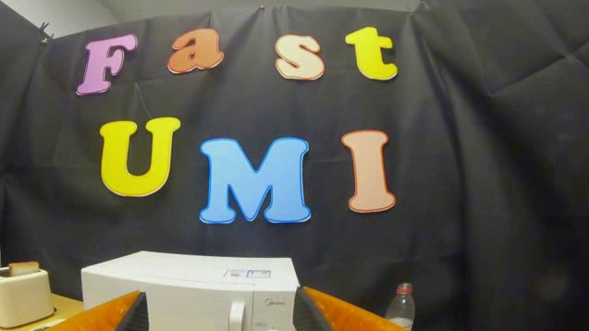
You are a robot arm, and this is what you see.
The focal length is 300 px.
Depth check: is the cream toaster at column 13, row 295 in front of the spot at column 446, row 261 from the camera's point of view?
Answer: yes
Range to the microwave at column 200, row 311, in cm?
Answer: approximately 41.0 cm
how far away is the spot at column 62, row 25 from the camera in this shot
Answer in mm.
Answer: approximately 1430 mm
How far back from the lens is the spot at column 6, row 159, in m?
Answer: approximately 0.787 m
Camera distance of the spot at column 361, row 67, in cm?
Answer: approximately 106.7 cm
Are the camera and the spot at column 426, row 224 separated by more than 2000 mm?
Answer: no
